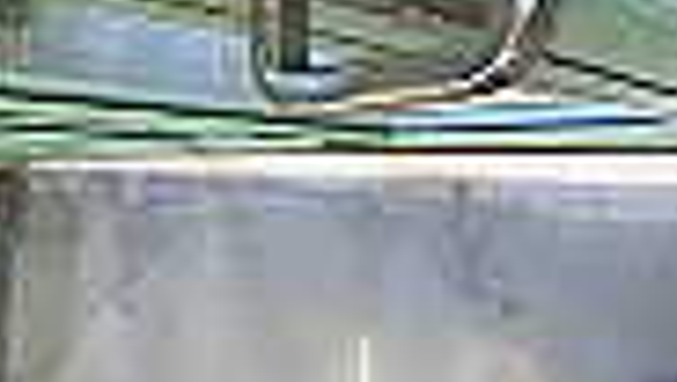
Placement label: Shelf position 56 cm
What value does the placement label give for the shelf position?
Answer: The label gives a shelf position of 56 cm.
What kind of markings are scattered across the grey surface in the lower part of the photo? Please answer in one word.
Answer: Specks
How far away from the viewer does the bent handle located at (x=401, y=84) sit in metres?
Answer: 0.21m
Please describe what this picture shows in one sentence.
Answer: The picture is a blurry close-up of a speckled grey surface with a pale upper edge, above which are a shiny, bent metal piece and some greenish strips.
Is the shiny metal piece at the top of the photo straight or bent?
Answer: It is bent.
